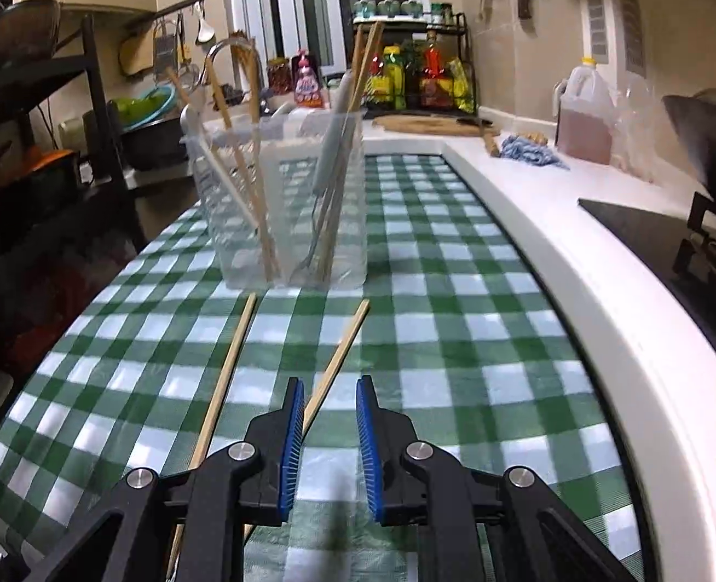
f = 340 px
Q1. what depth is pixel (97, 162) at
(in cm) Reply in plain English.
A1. Maybe 75.3 cm.

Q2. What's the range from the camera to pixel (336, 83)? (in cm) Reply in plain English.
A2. Depth: 104.4 cm.

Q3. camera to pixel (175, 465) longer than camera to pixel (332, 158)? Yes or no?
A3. No.

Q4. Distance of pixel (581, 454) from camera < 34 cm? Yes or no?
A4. Yes.

